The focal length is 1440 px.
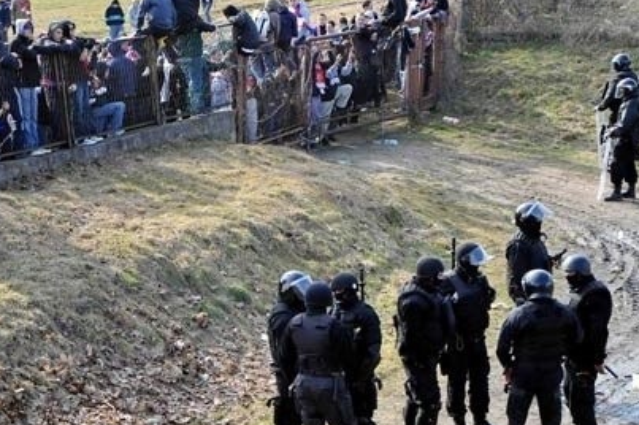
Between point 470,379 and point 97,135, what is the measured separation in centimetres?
853

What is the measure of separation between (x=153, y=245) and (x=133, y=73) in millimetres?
4975

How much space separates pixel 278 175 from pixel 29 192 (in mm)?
3867

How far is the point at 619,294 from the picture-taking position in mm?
17613

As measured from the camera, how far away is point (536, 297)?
38.6ft

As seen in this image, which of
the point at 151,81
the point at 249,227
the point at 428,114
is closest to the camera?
the point at 249,227

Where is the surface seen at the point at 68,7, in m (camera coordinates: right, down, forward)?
(-7.74, -6.35, 44.28)

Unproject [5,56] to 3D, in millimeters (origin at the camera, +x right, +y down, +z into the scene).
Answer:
(-3951, -1968, 18011)

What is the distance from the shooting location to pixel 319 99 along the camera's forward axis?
24.4 metres

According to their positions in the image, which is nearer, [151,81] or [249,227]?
[249,227]

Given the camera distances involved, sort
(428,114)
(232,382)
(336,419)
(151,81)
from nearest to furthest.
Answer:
1. (336,419)
2. (232,382)
3. (151,81)
4. (428,114)

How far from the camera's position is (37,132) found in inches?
738

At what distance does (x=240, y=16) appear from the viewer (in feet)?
74.3

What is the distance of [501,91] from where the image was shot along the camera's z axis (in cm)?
2866

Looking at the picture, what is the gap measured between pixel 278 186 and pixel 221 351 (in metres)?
4.78

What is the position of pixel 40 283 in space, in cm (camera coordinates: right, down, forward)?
(-279, 71, 1432)

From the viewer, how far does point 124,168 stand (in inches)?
751

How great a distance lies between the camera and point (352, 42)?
83.7ft

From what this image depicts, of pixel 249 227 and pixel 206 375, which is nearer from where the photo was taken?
pixel 206 375

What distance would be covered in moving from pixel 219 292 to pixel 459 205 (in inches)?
249

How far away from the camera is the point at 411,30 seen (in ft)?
88.1

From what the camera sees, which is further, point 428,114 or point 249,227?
point 428,114

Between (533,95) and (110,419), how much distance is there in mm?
17219
